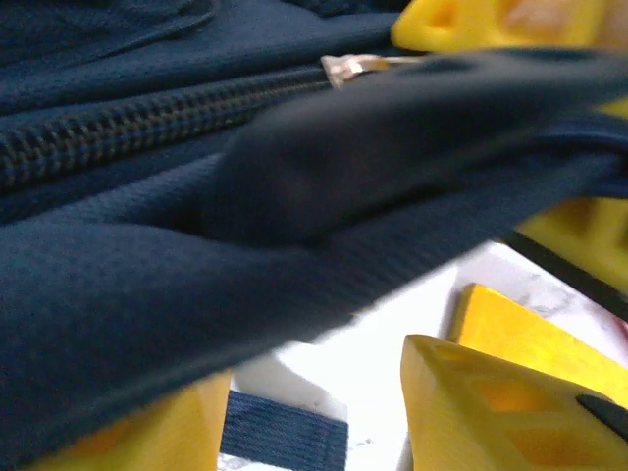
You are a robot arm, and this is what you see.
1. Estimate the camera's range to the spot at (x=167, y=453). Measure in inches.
2.3
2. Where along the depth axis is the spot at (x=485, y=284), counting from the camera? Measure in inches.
9.7
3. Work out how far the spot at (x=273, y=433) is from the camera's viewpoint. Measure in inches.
6.4
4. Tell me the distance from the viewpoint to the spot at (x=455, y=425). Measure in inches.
2.4
